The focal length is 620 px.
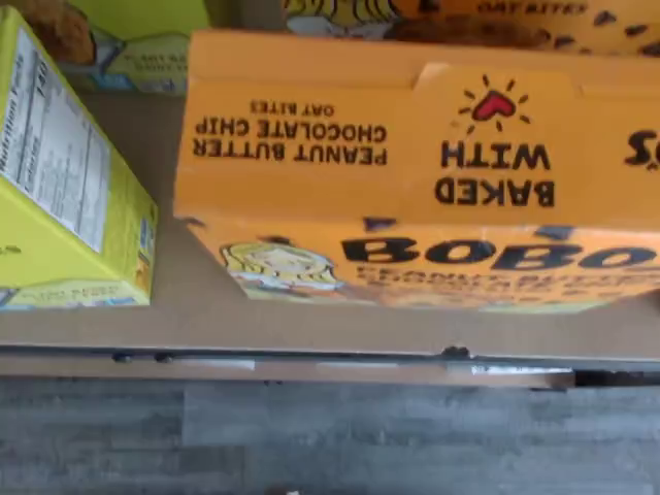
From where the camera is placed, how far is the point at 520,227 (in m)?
0.148

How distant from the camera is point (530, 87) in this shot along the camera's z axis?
0.155 m

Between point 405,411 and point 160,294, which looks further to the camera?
point 405,411

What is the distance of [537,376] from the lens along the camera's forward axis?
91.6 cm

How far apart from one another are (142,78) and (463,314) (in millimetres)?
187

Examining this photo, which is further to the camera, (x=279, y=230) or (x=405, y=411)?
(x=405, y=411)

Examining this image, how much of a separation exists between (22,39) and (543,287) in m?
0.172

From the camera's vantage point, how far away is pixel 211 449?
959 mm

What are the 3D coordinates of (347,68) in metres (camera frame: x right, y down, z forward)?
(0.002, -0.047, 0.154)

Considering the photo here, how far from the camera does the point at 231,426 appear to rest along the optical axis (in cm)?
96.5

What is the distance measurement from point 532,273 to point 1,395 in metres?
0.998

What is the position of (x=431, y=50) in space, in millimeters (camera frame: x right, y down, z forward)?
(23, -52, 156)

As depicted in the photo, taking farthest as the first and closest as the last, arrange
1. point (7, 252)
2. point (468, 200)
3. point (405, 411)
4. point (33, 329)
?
1. point (405, 411)
2. point (33, 329)
3. point (7, 252)
4. point (468, 200)

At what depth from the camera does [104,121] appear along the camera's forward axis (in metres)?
0.306

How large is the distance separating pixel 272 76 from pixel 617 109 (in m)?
0.085

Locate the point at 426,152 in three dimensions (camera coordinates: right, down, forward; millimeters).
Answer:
(21, -26, 151)

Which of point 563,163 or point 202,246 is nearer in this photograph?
point 563,163

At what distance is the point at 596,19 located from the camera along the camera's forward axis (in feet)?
0.787

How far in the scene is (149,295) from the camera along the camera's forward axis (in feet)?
0.938

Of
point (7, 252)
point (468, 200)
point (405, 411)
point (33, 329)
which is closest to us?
point (468, 200)

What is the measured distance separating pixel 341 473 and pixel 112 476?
0.347 m

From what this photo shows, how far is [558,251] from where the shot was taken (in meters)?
0.164

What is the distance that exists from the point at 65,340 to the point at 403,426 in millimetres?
749
